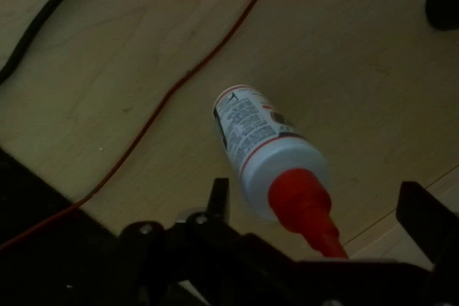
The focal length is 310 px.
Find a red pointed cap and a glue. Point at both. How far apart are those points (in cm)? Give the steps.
Red pointed cap: at (299, 199), depth: about 13.0 cm
Glue: at (278, 164), depth: about 14.0 cm
Difference in the image plane: about 1.6 cm
Depth difference = 14.0 - 13.0 = 1.0 cm
Distance = sqrt(difference in the image plane^2 + depth difference^2) = sqrt(1.6^2 + 1.0^2) = 1.9 cm
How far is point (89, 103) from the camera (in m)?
0.19
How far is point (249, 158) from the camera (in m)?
0.14
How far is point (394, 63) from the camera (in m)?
0.24
